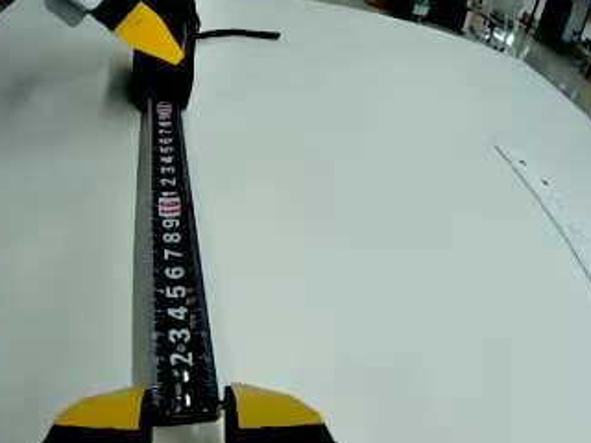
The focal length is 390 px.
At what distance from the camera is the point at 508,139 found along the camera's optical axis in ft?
1.374

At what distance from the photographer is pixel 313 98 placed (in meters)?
0.338

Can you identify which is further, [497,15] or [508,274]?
[497,15]

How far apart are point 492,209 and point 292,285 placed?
0.200 metres

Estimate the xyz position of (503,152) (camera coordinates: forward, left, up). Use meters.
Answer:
(0.383, -0.233, 0.070)

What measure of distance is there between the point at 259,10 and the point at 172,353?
527mm

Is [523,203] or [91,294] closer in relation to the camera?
[91,294]

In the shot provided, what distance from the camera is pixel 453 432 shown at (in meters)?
0.157

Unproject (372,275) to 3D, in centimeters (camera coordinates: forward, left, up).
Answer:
(21.1, -4.3, -2.9)

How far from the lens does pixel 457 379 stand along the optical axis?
0.586 feet

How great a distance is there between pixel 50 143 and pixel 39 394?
0.167 m

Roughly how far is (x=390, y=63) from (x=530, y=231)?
0.947 feet

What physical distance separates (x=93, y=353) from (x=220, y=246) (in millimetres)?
84

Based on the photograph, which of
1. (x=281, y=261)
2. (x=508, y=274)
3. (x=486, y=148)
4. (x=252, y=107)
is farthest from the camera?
(x=486, y=148)

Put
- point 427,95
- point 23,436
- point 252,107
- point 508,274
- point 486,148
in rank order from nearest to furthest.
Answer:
point 23,436 < point 508,274 < point 252,107 < point 486,148 < point 427,95

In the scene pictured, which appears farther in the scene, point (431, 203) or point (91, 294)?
point (431, 203)

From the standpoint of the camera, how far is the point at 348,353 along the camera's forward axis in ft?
0.570

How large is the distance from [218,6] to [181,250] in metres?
0.460

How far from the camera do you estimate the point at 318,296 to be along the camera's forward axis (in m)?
0.192

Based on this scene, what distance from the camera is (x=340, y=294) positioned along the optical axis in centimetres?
19.7

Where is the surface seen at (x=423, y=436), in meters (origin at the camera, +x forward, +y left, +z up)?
(0.153, -0.064, -0.096)

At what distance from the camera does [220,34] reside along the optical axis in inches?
15.68

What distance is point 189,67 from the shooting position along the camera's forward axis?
9.75 inches
